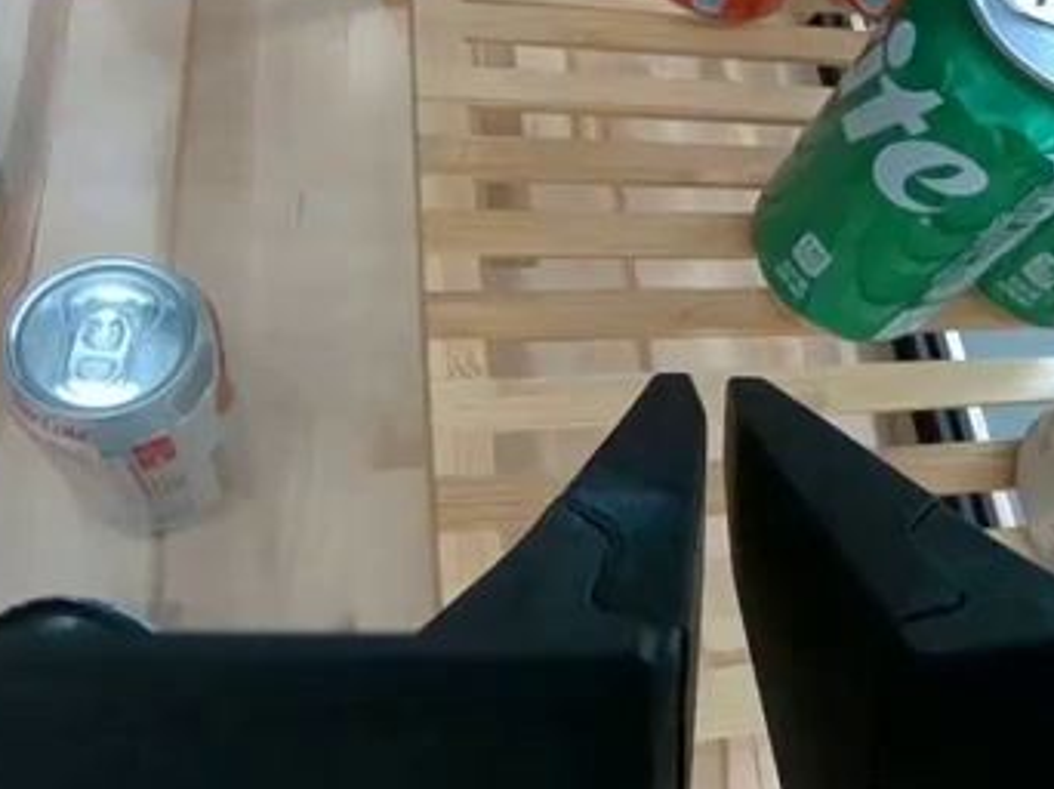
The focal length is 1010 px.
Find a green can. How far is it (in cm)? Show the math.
Position in the image: (984, 112)
Edge pixels: (866, 46), (1038, 218)
Span in the image = √((1038 - 866)² + (218 - 46)²) = 243 px
Physical span ≈ 5.8 cm
Distance = focal length × physical span / span in the image = 1010 × 5.8 / 243 = 24.1 cm
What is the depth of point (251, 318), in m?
0.438
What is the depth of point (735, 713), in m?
0.255
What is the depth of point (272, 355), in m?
0.433
